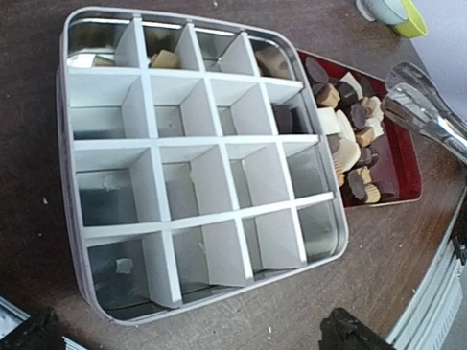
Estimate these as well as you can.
Distance of the red tray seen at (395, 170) from the gripper fingertips? (in meters) No need to be exact.
0.38 m
